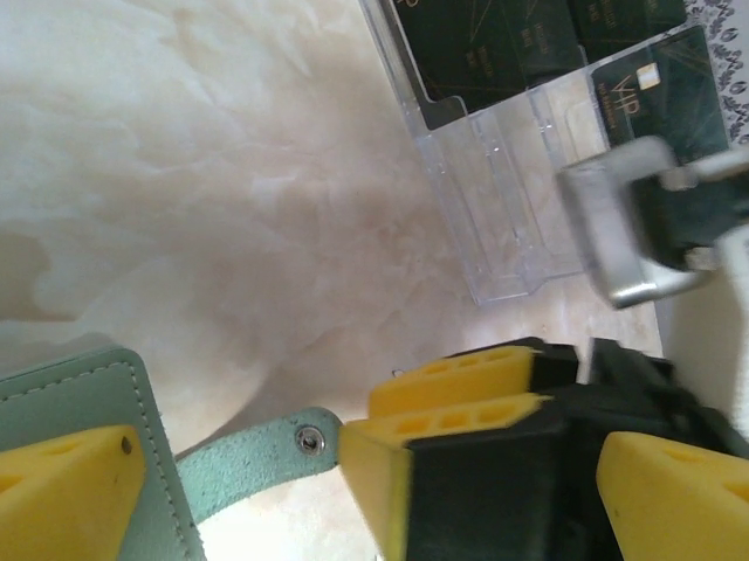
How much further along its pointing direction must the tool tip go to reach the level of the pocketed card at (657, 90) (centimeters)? I'd say 19.3 cm.
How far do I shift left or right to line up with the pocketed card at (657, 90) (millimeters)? Probably 151 mm right.
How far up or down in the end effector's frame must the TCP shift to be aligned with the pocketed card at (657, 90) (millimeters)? Move the gripper 59 mm up.
